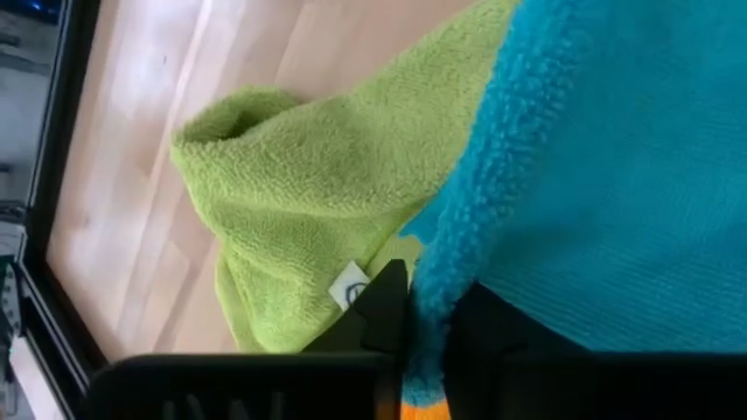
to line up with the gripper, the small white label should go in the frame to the right.
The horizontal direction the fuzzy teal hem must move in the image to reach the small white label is left.
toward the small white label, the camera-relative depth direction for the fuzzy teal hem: farther
